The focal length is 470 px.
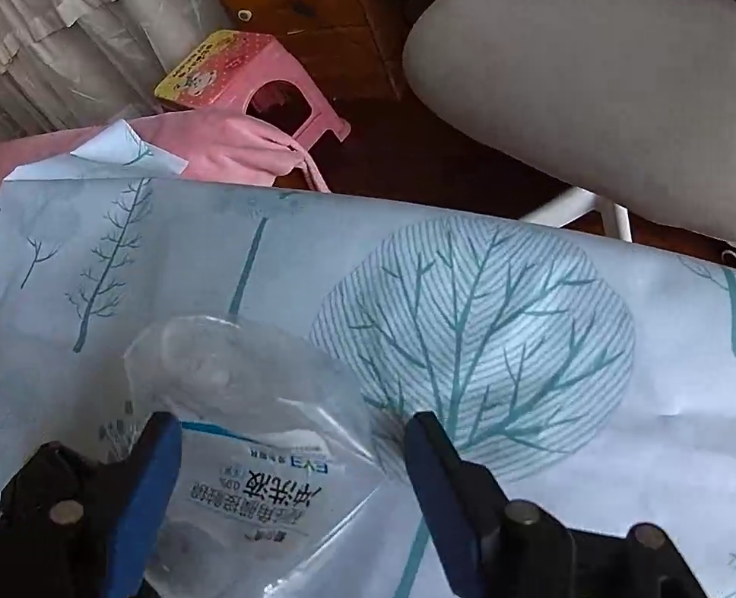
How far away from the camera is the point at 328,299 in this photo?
0.150 metres

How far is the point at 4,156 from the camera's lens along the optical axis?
0.591m

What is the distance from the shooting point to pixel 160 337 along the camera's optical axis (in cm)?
15.6

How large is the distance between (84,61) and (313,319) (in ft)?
4.456

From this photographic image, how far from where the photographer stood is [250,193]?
180mm

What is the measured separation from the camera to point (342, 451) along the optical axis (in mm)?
127

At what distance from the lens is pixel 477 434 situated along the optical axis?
0.398ft

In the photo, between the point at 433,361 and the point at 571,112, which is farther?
the point at 571,112

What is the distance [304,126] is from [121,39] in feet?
1.807

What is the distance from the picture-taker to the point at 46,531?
2.12 inches

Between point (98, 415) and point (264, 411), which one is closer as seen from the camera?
point (264, 411)

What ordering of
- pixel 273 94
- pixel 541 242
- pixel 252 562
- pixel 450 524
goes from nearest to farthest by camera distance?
pixel 450 524, pixel 252 562, pixel 541 242, pixel 273 94

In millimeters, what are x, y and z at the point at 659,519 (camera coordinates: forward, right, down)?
(97, 81, 57)

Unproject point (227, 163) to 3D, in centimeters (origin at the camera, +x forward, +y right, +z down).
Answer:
(40.6, -12.8, -12.7)

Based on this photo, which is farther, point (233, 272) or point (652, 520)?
point (233, 272)

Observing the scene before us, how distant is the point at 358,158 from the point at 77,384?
94.2cm

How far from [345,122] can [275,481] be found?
1052 millimetres

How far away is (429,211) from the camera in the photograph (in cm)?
15.4

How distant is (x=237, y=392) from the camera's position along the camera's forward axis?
13.7cm

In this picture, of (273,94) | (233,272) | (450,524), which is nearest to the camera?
(450,524)

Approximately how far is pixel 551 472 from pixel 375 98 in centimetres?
112.9

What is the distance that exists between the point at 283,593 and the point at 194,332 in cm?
9.2

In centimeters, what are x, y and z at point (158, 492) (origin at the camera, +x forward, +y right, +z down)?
(8.5, -4.3, 4.1)
